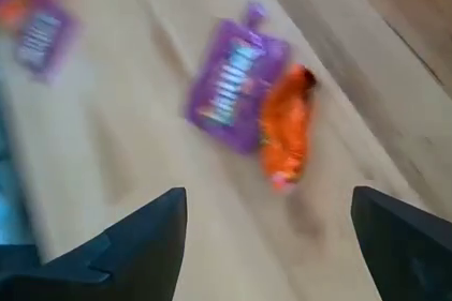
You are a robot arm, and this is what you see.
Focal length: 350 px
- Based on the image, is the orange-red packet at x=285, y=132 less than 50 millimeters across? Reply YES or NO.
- YES
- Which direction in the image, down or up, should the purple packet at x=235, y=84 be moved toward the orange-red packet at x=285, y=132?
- Down
